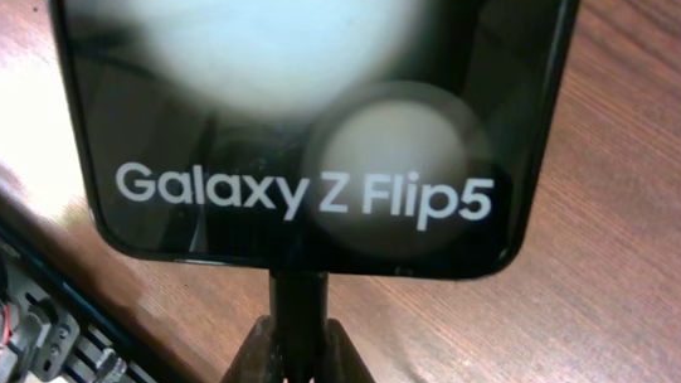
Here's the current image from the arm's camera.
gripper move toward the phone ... 0.1 centimeters right, 5.8 centimeters up, 1.4 centimeters back
